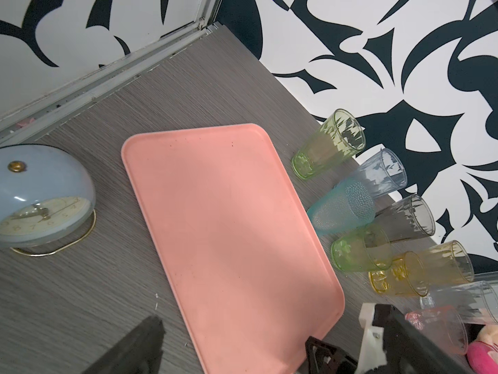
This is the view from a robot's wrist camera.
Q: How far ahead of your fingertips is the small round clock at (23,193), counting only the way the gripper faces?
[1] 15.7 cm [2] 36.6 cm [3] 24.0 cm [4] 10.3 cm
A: 4
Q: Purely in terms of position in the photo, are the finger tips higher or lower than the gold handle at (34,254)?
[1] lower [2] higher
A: 1
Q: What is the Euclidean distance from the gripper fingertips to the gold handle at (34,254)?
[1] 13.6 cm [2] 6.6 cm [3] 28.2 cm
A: 3
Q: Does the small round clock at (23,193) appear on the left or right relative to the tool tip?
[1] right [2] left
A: 2
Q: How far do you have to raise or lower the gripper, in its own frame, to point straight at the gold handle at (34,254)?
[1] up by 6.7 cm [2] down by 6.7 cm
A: 2
